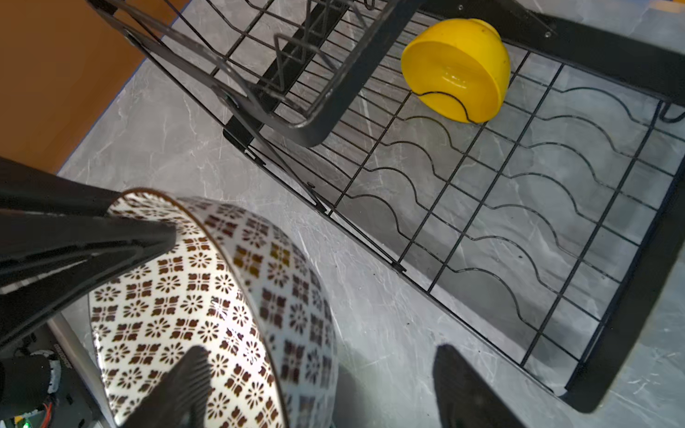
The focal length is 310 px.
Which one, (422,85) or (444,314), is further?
(422,85)

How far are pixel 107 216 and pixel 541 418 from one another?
35.5 centimetres

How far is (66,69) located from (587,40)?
0.707m

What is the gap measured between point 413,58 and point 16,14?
546mm

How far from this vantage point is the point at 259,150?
0.417m

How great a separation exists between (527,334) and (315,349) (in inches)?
11.21

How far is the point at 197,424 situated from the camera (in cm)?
8.6

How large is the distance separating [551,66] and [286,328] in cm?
39.7

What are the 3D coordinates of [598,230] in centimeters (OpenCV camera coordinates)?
(23.3, 1.2, 30.1)

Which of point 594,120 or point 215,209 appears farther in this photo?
point 594,120

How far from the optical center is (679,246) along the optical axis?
0.240m

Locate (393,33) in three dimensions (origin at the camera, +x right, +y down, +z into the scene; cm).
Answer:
(2.3, -7.6, 13.5)

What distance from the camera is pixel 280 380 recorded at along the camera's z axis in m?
0.076

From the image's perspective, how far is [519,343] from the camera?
1.006 feet

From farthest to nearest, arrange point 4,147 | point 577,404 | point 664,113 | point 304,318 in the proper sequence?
point 4,147 > point 664,113 > point 577,404 > point 304,318

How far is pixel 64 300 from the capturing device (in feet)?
0.379

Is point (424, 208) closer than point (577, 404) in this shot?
No

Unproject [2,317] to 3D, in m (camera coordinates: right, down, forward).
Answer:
(-0.120, 0.034, 0.108)

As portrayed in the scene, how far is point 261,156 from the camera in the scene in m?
0.421

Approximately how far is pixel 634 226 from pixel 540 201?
0.073 m

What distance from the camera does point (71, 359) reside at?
1.344 ft

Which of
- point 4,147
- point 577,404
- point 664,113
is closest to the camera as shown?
point 577,404

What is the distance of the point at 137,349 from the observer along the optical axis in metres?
0.148
